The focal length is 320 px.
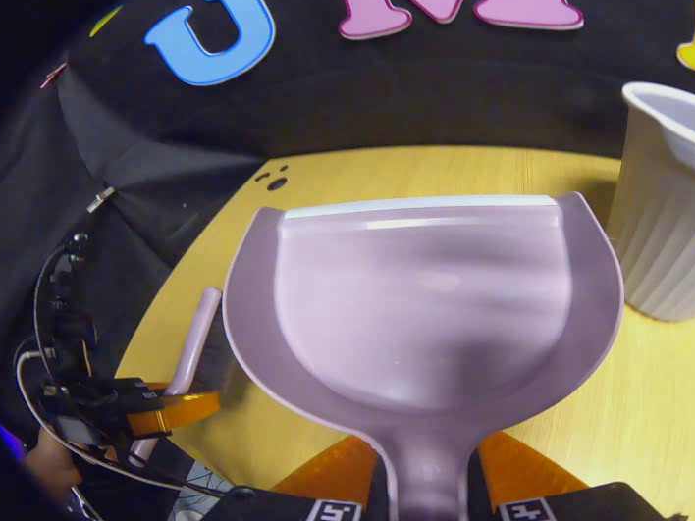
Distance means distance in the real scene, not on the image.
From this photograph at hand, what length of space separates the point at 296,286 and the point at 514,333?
0.459 feet

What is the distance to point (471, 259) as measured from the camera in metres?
0.182

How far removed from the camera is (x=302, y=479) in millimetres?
79

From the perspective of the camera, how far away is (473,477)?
72 millimetres

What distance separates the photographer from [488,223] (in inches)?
7.09

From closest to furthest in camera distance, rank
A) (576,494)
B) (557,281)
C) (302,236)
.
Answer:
(576,494) → (557,281) → (302,236)

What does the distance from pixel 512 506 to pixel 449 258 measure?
0.525 feet

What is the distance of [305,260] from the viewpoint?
0.698 feet

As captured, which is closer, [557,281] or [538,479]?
[538,479]

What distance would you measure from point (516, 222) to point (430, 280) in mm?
70

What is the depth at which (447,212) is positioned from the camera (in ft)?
0.618

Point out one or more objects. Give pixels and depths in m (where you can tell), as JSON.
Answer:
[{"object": "dustpan", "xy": [424, 317], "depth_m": 0.180}, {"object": "broom", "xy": [193, 337]}]

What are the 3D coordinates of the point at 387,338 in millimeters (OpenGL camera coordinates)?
(23, -52, -180)

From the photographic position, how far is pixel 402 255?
7.75 inches

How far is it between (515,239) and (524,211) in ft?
0.074

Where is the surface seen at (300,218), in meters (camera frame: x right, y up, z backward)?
(-0.034, 0.034, -0.219)

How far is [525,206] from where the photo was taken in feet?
0.570

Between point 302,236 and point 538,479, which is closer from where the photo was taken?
point 538,479
